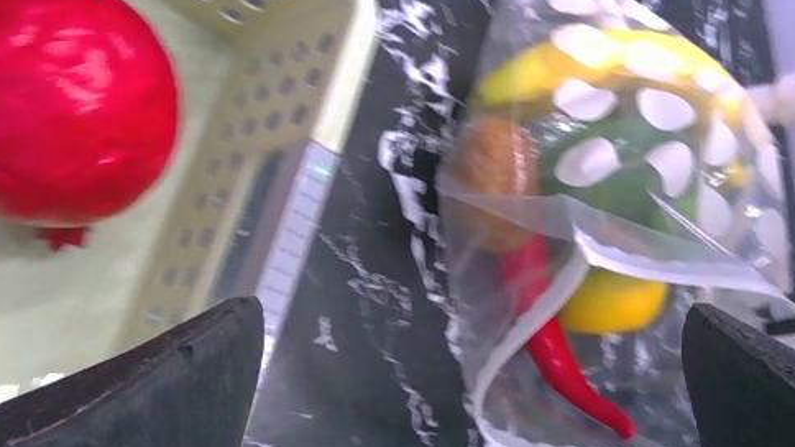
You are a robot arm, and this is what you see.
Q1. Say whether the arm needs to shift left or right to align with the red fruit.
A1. left

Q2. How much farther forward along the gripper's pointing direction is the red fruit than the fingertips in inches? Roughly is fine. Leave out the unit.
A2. 3

